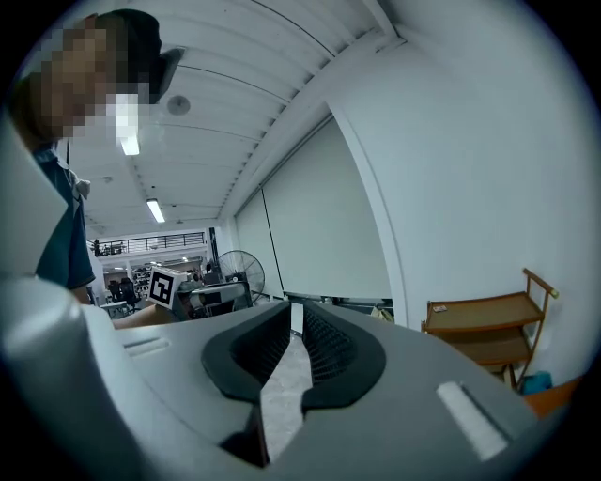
Question: Checking: how far is the point at (x=266, y=182) from my camera right now, in cm? Roughly is fine. Just the number.
Answer: 230

Question: What's the distance from my viewpoint to the point at (x=278, y=117), in cm? Roughly is fine. Just the number.
Answer: 155

Question: How far from the point at (x=386, y=246) is the point at (x=266, y=182), in cm? Roughly is fine. Just the number.
Answer: 208

Question: Estimate the distance from the camera to the point at (x=297, y=169). Measure in cm. Roughly is fine. Just the number.
Answer: 173

Question: What is the depth separation between the point at (x=386, y=246) and the point at (x=278, y=148), the farther of the two, in cm? Roughly is fine. Just the number.
Answer: 81

